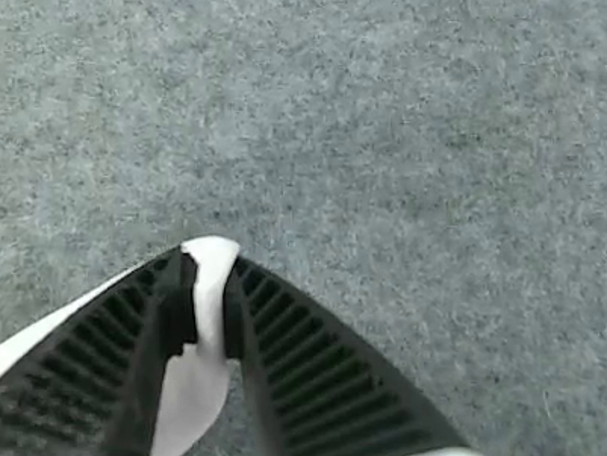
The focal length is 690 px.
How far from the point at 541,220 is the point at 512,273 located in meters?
0.022

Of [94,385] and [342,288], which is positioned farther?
[342,288]

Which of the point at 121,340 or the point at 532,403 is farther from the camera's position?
the point at 532,403

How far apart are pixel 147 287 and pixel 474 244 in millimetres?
141

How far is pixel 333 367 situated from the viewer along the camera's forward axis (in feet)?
0.346

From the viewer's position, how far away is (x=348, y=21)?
25.5 centimetres

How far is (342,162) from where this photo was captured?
9.51 inches

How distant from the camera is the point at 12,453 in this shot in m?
0.084

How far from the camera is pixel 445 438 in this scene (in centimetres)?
9.2

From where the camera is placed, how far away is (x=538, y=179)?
9.70 inches

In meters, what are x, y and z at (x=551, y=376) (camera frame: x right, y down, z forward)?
(0.077, 0.046, 0.229)

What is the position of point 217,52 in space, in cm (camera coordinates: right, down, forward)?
(-3.1, -6.4, 24.5)

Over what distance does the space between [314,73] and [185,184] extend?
63 millimetres

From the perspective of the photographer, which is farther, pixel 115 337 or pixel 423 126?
pixel 423 126

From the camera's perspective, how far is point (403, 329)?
23.0 cm

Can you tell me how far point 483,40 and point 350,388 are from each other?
19.3cm

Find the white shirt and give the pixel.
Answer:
(209, 256)

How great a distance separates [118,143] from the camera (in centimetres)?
23.2
